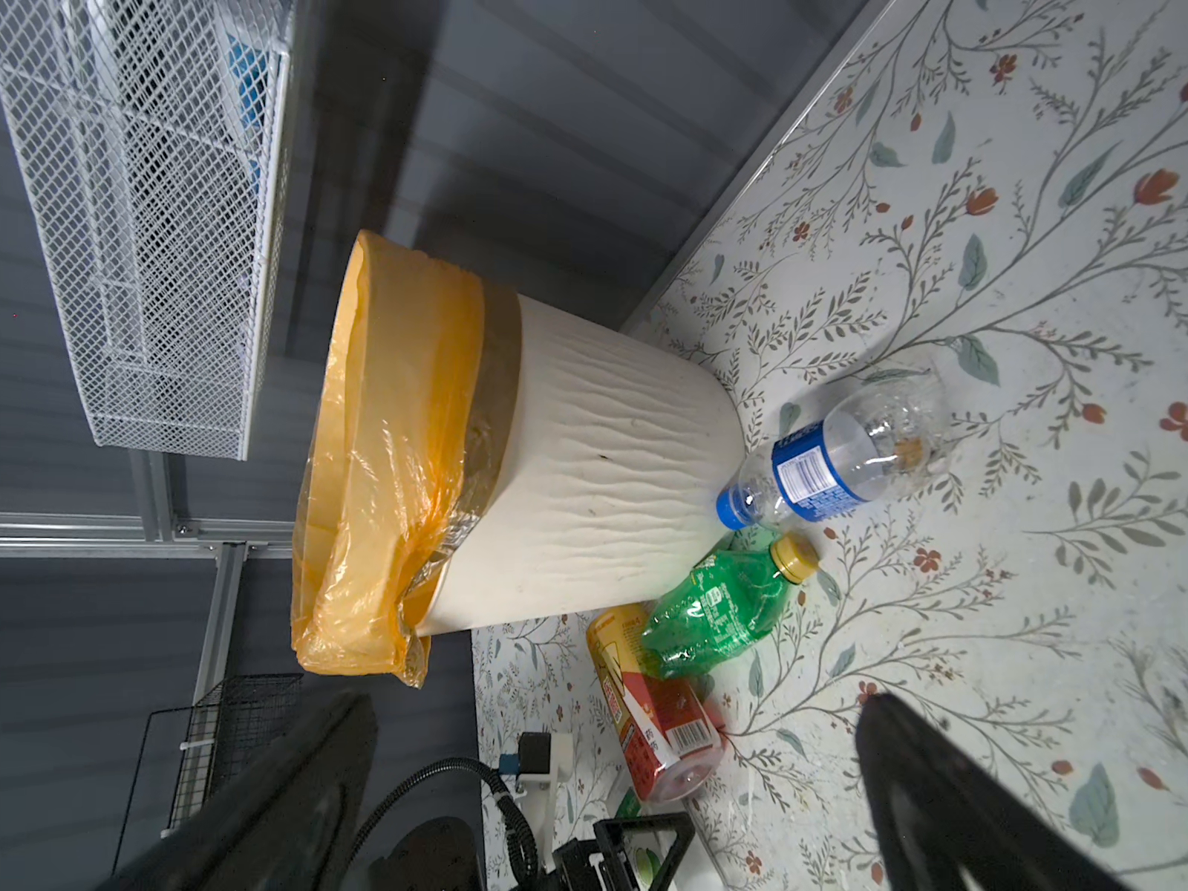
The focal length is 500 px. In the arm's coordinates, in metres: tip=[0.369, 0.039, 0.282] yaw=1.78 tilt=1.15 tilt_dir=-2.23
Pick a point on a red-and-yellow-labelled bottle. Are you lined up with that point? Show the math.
Red-and-yellow-labelled bottle: at (655, 725)
Going straight down, the gripper lands at: (1069, 644)
Gap right in the picture ≈ -0.248 m
Gap up in the picture ≈ -0.065 m
Picture right, in the arm's axes = (cos(yaw), sin(yaw)) = (cos(1.78), sin(1.78)) = (-0.208, 0.978)
Picture up, in the arm's axes = (-sin(yaw), cos(yaw)) = (-0.978, -0.208)
Move = gap right · picture right + gap up · picture up = -0.248 · (-0.208, 0.978) + (-0.065) · (-0.978, -0.208) = (0.115, -0.229) m
Target = tip + move = (0.369, 0.039) + (0.115, -0.229) = (0.484, -0.190) m
Distance to move = √(0.115² + (-0.229)²) = 0.256 m
Lined up (within 0.02 m)? 0.256 ≥ 0.02, so no
